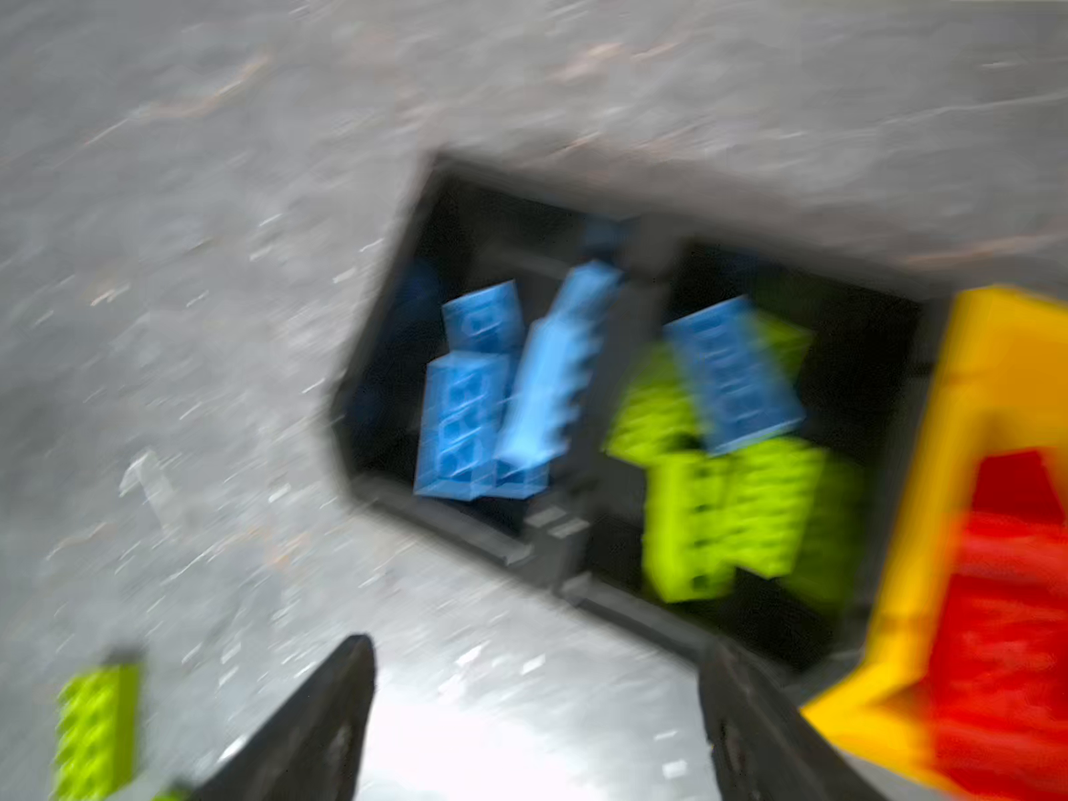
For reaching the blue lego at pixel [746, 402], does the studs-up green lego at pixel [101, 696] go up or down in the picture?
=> up
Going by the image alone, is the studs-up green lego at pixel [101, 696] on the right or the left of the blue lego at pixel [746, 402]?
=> left
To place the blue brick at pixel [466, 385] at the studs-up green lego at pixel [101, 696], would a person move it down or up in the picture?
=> down
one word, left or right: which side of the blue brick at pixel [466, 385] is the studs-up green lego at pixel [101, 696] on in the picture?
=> left
